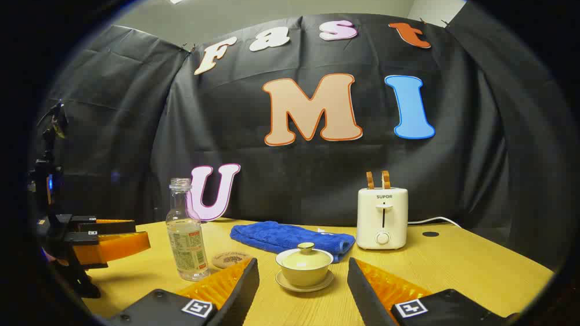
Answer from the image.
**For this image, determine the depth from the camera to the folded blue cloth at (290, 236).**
0.457m.

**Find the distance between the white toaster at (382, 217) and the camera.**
0.377m.

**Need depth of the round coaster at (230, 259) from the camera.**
0.348m.

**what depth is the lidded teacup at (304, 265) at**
0.226m.

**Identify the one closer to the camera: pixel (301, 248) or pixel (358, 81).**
Pixel (301, 248).

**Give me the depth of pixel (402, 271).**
0.247m.

